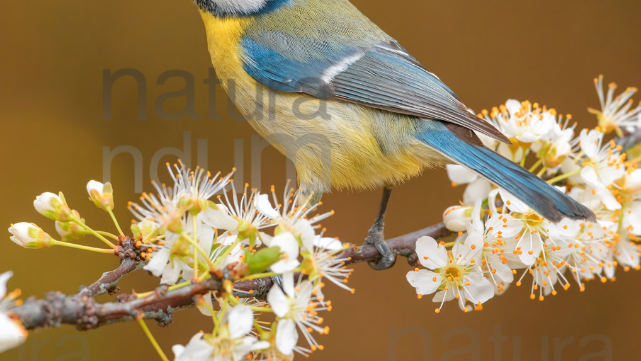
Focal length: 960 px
Input: What distance is the blossom cluster located at [226, 255] from the camera at?
(A) 7.4 cm (B) 13.4 cm (C) 4.0 cm (D) 24.5 cm
Output: D
